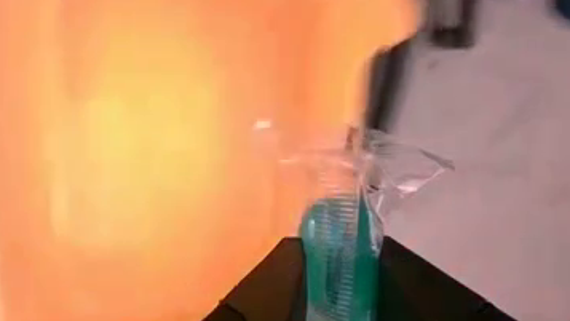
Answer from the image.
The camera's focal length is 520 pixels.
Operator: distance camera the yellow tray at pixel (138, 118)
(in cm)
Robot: 17.3cm.
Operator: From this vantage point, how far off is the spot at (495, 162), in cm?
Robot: 135.3cm.
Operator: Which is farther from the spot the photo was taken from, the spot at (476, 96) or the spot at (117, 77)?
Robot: The spot at (476, 96).
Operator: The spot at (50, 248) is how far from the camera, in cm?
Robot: 18.3cm.
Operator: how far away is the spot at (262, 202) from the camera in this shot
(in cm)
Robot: 19.9cm.
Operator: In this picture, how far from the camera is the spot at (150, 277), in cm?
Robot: 19.8cm.
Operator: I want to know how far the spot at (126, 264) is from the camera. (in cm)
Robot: 19.3cm.
